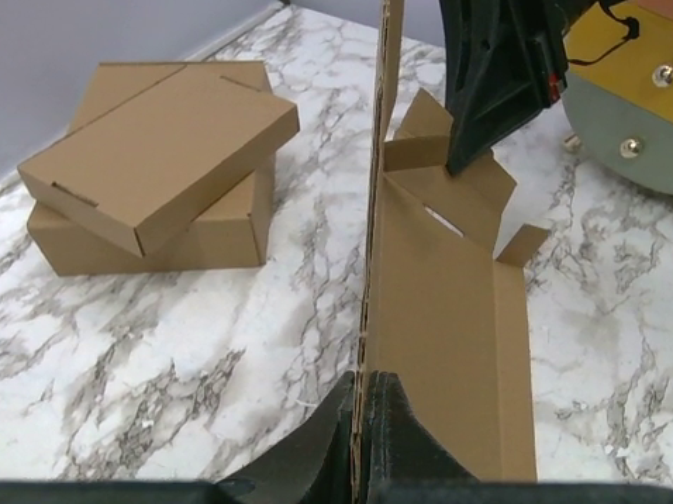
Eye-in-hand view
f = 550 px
**How long is the cardboard at (147,165) in reality?**
0.21 m end to end.

**Looking at this photo, what's the depth of the box at (228,238)?**
That's 0.48 m.

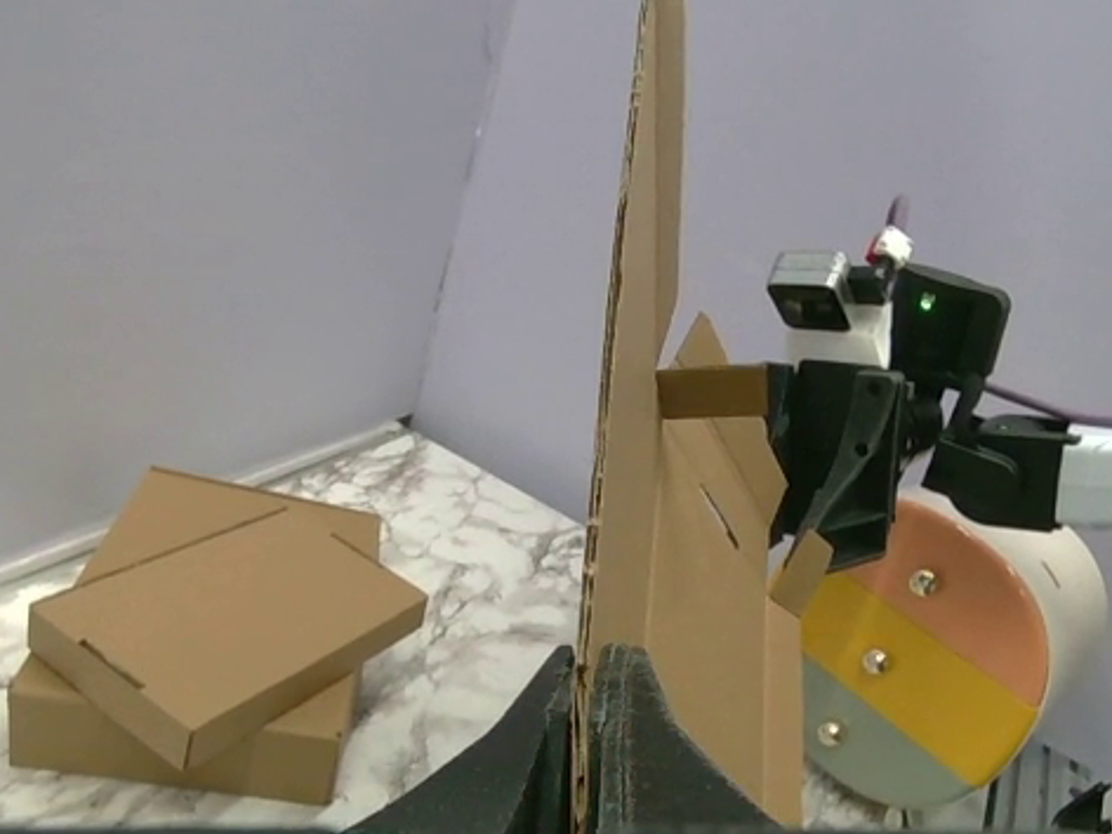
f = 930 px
**Looking at this photo, what's the depth of the carton at (686,491)?**
That's 0.36 m.

